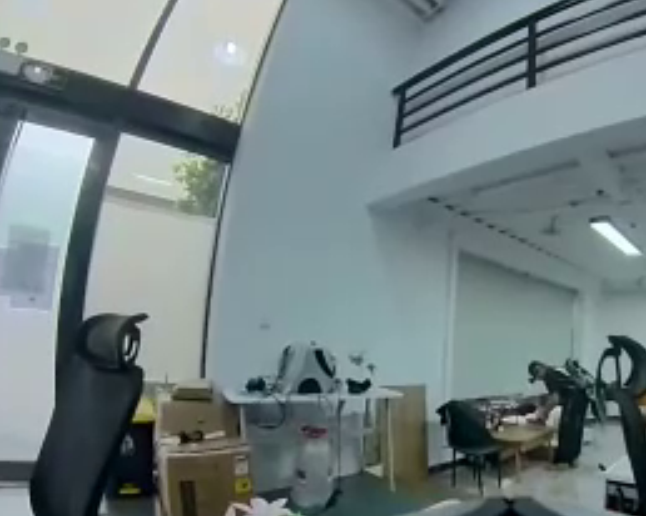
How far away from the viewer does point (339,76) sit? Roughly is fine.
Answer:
about 3.5 m
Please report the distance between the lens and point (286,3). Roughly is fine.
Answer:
about 3.5 m
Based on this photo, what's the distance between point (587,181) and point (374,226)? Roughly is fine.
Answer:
about 1.9 m
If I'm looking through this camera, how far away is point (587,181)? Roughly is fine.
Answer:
about 2.5 m
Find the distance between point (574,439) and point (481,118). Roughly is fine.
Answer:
about 3.2 m
